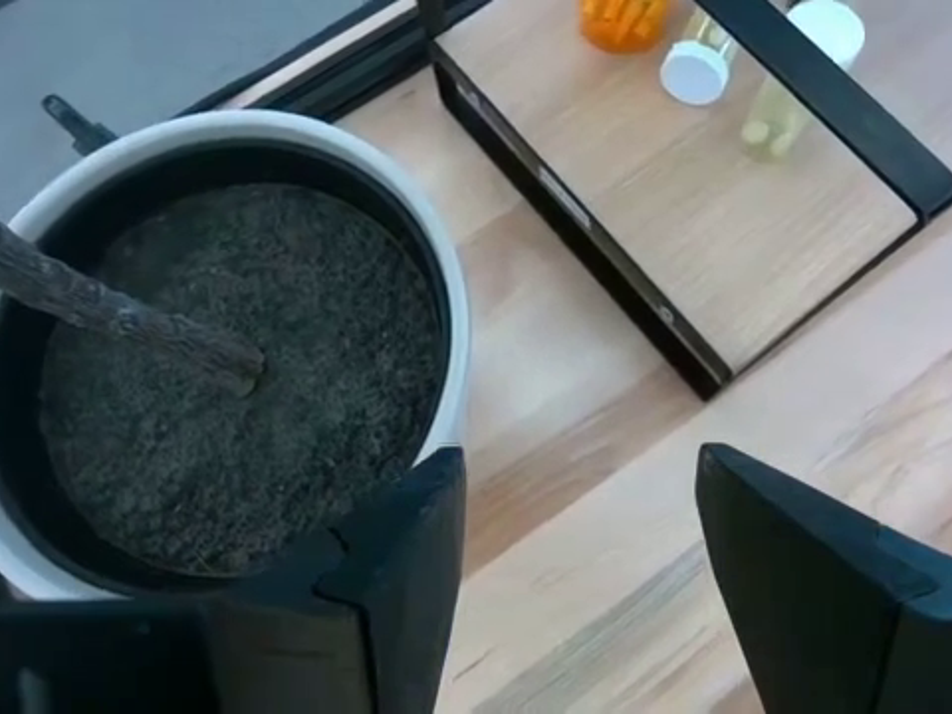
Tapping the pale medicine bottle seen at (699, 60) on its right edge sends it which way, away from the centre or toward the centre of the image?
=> toward the centre
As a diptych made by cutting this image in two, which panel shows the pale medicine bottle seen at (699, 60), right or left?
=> right
